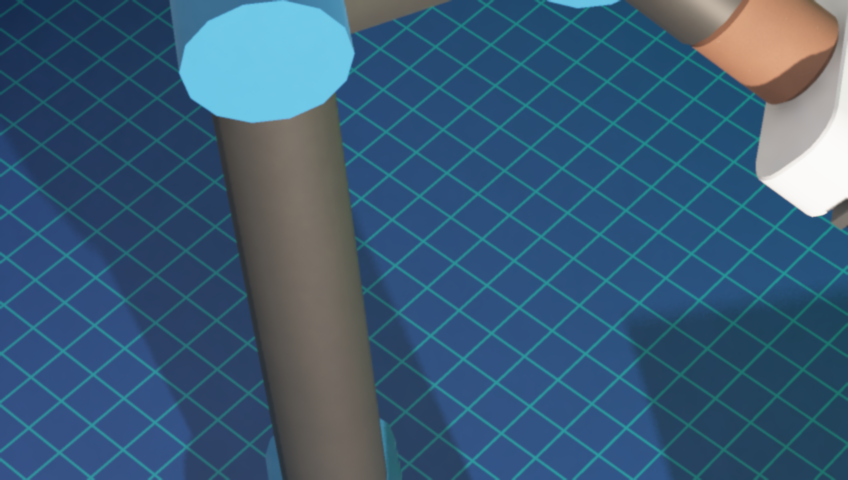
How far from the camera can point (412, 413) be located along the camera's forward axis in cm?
129.3

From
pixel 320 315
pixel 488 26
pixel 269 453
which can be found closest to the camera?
pixel 320 315

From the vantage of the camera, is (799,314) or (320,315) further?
(799,314)

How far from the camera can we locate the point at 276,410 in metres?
1.042

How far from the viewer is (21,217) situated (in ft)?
4.499

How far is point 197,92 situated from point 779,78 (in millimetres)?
252

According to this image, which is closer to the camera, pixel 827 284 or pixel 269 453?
pixel 269 453

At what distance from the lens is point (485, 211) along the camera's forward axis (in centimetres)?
137.8

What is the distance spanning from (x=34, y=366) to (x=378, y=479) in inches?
11.22

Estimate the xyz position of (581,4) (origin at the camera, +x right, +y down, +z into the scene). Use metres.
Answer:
(0.060, -0.090, 0.972)

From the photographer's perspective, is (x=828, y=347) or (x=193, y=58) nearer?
(x=193, y=58)

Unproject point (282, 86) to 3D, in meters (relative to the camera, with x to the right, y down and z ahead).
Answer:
(-0.048, -0.052, 0.863)

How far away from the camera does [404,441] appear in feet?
4.206

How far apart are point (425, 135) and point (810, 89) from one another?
0.446 metres

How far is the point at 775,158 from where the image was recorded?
3.226 ft

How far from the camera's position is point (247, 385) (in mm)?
1303

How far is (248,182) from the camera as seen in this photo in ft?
3.018

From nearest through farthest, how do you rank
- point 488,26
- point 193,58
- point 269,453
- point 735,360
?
point 193,58 → point 269,453 → point 735,360 → point 488,26

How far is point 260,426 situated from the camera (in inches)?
50.65

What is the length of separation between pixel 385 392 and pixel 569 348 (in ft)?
0.327

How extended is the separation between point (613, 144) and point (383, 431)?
1.098ft

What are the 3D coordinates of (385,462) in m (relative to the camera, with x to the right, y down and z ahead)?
(-0.017, 0.097, 1.107)

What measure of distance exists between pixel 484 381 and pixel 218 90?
0.474m
